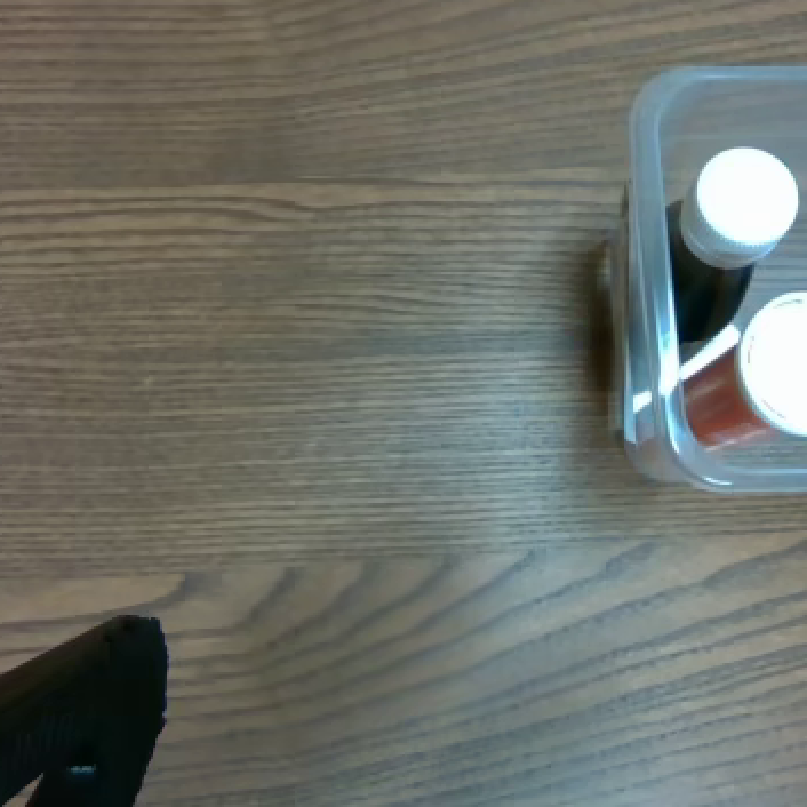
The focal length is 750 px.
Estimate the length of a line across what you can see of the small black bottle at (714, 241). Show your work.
True span ≈ 3.0 cm
Edges: (668, 213), (752, 264)
Span in the image = √((752 − 668)² + (264 − 213)²) = 98 px
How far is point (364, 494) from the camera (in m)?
0.29
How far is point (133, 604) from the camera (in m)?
0.28
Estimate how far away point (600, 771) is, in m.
0.28
